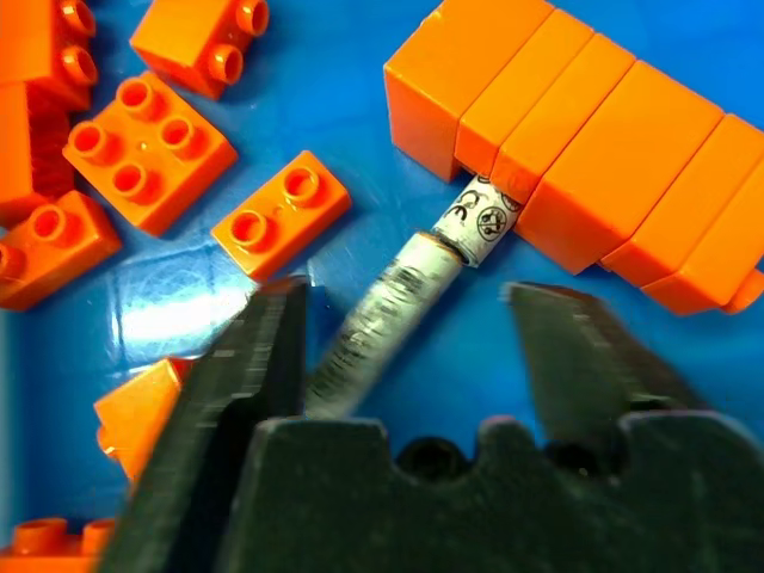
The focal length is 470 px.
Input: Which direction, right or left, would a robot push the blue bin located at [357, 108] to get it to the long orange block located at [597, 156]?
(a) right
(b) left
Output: (a)
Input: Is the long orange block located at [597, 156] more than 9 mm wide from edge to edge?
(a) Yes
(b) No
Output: (a)
